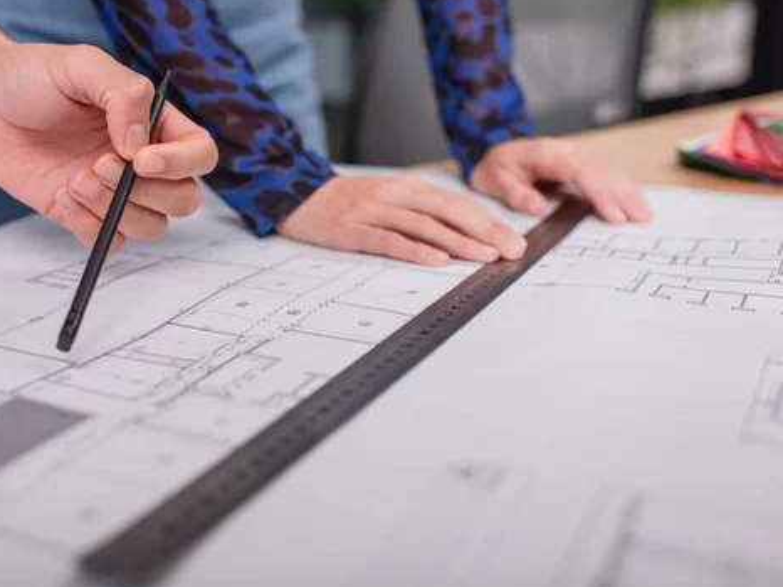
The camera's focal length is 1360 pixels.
How far is the black metal ruler at (310, 419) from me, looking through this camera? Round it.
=> 28 inches
What's the distance between the black metal ruler at (310, 419) and the black pencil at (105, 236)? Round it.
=> 7 inches
i need the depth for the black pencil at (105, 236)
Round it.
=> 32 inches
Q: distance between point (760, 424) and point (136, 387)? Round it.
=> 13 inches
For this photo, is point (620, 199) or point (746, 375) closer to the camera?
=> Point (746, 375)
Guess how far point (136, 387) is from the lens. Round it.
=> 29 inches
what depth is point (760, 424) at
Round it.
=> 27 inches
